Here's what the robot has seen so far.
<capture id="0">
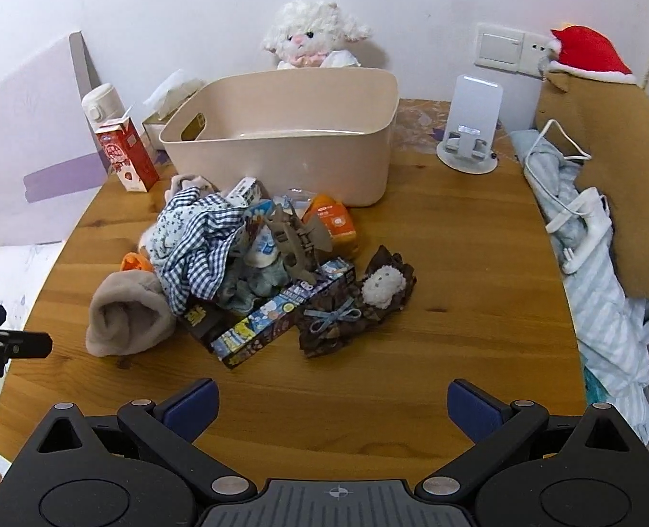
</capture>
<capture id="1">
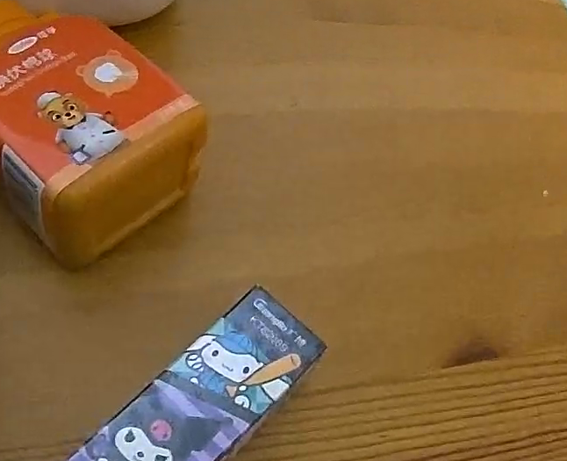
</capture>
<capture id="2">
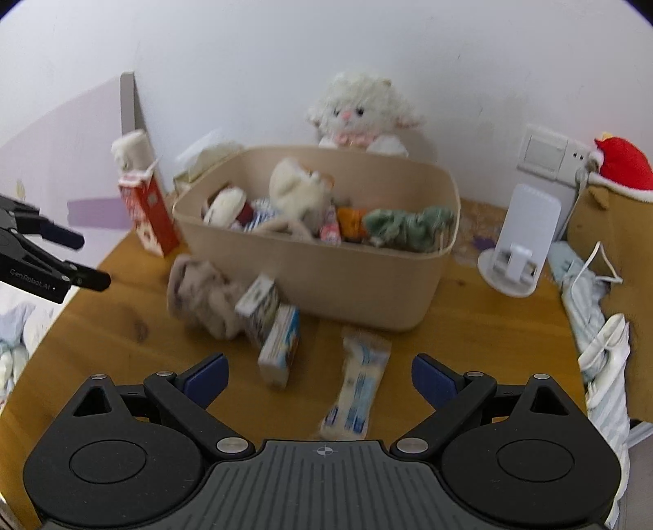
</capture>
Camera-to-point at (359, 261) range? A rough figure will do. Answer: 0.24 meters.
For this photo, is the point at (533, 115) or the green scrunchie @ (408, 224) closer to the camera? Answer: The green scrunchie @ (408, 224).
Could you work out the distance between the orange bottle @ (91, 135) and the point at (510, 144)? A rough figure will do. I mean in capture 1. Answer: 0.16 meters.
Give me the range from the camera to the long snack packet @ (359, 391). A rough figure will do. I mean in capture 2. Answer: 0.25 meters.
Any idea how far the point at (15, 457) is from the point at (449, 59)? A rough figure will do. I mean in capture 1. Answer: 0.22 meters.
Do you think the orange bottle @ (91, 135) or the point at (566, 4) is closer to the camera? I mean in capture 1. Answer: The orange bottle @ (91, 135).
